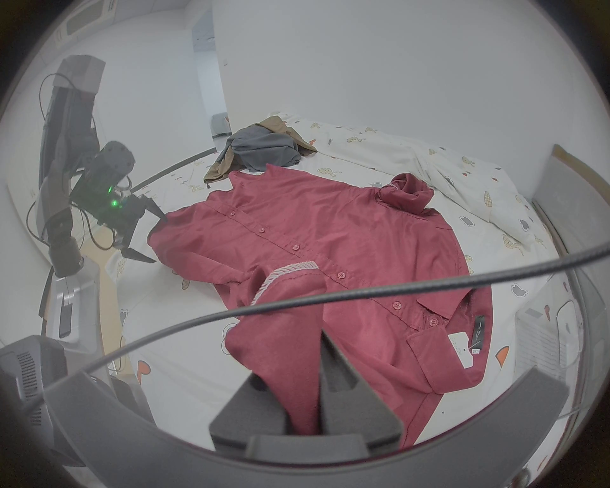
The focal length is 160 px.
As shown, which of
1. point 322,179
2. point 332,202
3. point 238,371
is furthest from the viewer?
point 322,179

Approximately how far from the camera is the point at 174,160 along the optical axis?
2323 mm

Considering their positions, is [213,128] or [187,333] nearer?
[187,333]

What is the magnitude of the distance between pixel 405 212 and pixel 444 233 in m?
0.10

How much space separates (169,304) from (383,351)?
328 mm

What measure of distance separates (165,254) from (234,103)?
6.946 ft

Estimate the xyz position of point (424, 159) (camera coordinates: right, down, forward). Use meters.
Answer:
(0.406, -0.287, 0.444)

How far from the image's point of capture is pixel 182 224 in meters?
0.37

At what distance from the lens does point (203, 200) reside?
464 mm

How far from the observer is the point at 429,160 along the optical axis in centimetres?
43.7

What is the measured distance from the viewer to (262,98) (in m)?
1.22

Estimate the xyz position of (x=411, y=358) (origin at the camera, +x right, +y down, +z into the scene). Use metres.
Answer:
(0.128, 0.137, 0.151)

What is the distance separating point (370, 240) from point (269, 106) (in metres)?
1.67

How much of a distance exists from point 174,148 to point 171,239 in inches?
128.45

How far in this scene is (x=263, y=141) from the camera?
1.758 feet

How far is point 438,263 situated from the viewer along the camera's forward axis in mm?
241

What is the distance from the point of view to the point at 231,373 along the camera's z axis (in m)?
0.16

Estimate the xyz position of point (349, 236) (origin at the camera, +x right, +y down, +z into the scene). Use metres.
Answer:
(0.085, -0.014, 0.303)

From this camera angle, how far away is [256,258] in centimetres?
27.8

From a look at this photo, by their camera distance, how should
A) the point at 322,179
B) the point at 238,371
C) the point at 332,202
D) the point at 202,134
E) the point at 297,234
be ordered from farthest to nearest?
the point at 202,134 > the point at 322,179 > the point at 332,202 > the point at 297,234 > the point at 238,371

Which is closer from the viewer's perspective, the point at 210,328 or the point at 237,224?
the point at 210,328

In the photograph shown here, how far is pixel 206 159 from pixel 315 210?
3.175 feet

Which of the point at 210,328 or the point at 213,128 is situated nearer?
the point at 210,328
